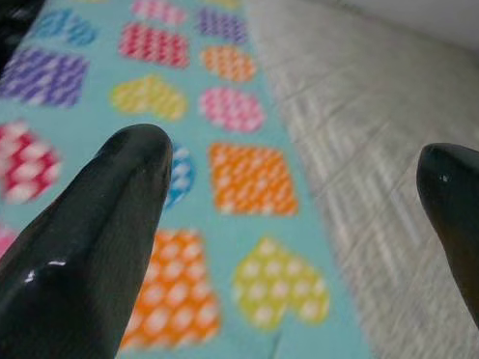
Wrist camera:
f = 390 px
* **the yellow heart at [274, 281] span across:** 0.112 m
